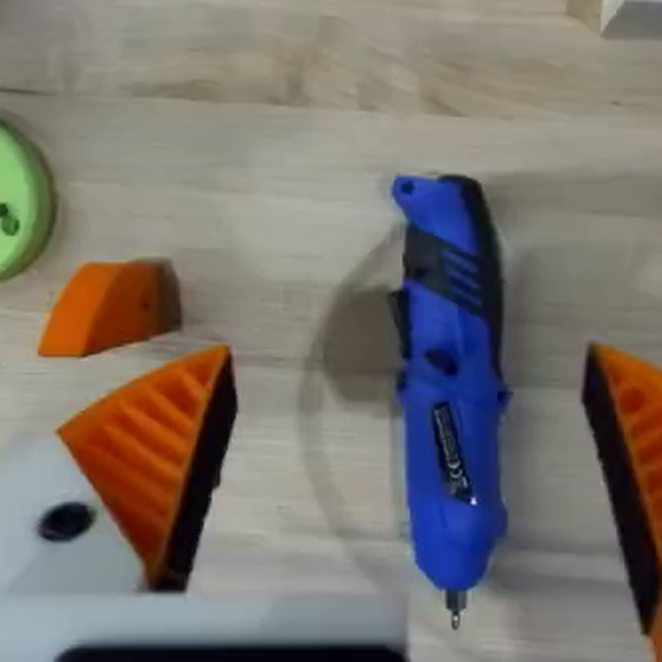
Question: what length is the blue screwdriver at pixel [450, 298]
(in centimeters) Leave out the unit.
Answer: 21.3

Question: will need to grip the blue screwdriver at pixel [450, 298], how wide is it
(in centimeters) Leave out the unit.
Answer: 5.2

